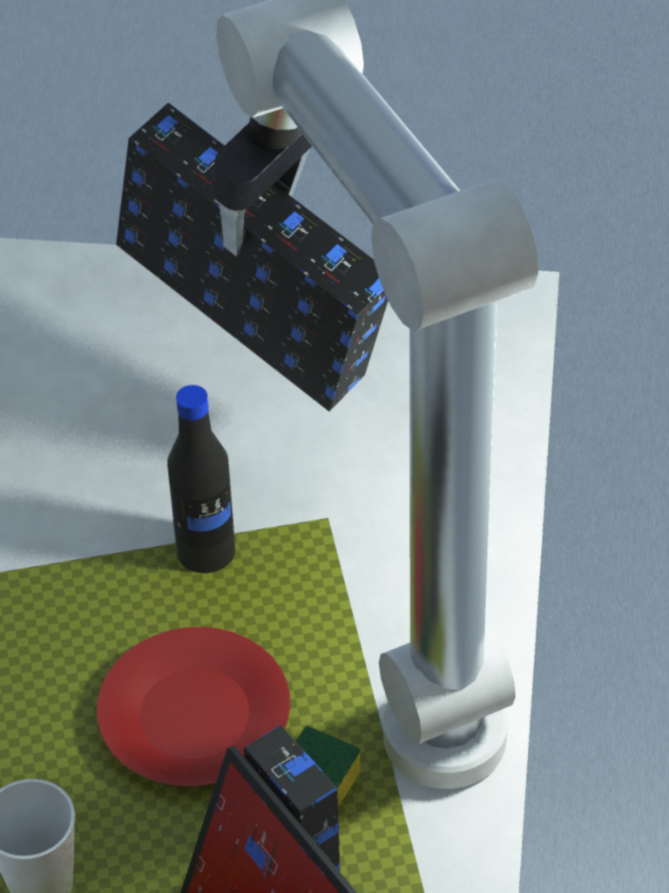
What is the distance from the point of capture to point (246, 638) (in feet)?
7.80

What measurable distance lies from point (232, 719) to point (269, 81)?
645 millimetres

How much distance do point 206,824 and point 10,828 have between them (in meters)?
0.19

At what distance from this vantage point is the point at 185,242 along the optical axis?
2.37m

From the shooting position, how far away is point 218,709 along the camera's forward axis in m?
2.34

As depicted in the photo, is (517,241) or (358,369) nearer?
(517,241)

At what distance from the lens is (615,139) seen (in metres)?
3.97

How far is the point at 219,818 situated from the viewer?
2.12m

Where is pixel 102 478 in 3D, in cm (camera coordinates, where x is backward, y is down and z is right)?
(-254.2, 3.3, -24.3)

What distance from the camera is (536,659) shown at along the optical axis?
3277mm

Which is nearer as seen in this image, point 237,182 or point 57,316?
point 237,182

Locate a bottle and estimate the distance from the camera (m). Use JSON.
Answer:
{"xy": [199, 487], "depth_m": 2.356}

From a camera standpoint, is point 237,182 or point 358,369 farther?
point 358,369

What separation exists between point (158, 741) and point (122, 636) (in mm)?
136

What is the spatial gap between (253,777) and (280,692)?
273 millimetres

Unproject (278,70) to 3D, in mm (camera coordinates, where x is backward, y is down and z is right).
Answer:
(-2012, -311, -46)

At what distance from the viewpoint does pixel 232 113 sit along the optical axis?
158.50 inches

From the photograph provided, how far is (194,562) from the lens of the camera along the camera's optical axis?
8.018ft
